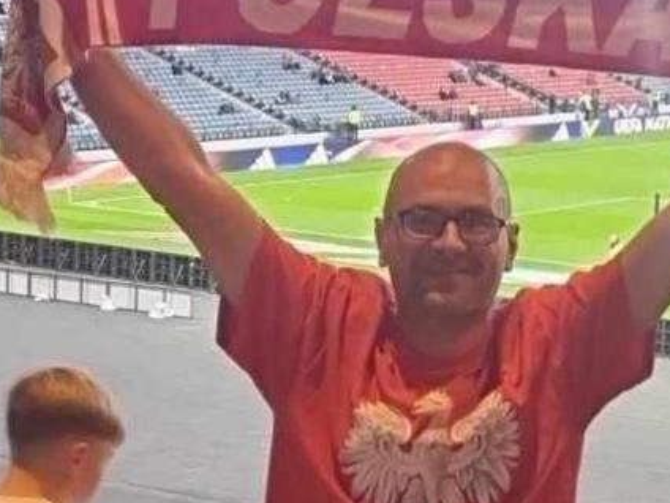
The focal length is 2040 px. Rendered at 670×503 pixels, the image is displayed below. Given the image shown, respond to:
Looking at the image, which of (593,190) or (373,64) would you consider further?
(373,64)

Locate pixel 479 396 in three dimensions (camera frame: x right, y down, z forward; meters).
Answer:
(0.25, 0.25, 3.45)

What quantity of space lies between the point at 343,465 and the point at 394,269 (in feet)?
1.13

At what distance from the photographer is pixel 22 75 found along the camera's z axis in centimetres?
376

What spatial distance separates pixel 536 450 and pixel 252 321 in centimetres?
54

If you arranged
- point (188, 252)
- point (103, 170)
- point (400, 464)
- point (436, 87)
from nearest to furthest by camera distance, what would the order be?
point (400, 464) < point (188, 252) < point (103, 170) < point (436, 87)

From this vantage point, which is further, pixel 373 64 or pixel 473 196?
pixel 373 64

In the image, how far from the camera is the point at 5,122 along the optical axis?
12.3 feet

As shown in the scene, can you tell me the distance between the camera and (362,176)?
5184cm

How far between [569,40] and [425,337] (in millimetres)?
671

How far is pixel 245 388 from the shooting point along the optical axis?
27.3 m

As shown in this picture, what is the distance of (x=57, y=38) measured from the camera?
12.2 ft

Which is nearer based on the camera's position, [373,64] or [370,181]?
[370,181]

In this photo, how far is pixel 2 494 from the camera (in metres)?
3.75

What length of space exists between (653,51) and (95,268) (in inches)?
1266

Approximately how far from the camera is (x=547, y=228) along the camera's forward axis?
1670 inches

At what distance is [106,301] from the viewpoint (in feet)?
110

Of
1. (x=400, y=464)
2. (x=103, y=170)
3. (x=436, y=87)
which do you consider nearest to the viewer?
(x=400, y=464)

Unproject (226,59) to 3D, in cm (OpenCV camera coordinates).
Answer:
(-348, -618, 6601)

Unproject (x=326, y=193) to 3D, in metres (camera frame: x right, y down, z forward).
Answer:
(-0.20, -1.35, 47.83)

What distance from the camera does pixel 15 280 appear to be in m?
34.6

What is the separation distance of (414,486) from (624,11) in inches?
38.9

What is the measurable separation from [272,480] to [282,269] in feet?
1.20
